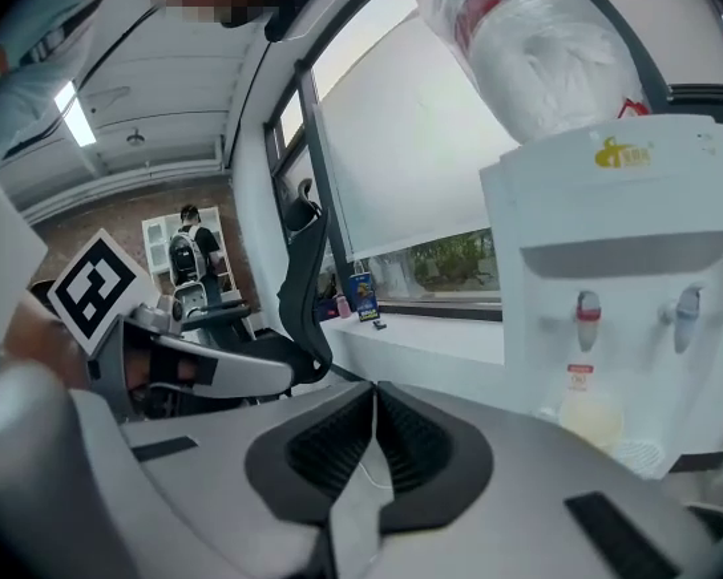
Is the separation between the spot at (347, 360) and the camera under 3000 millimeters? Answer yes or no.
yes
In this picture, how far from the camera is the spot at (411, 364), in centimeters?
77.0 centimeters
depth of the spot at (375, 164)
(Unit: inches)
39.0 inches
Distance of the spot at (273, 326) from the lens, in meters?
2.552 meters
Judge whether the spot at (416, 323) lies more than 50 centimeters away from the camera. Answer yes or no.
yes
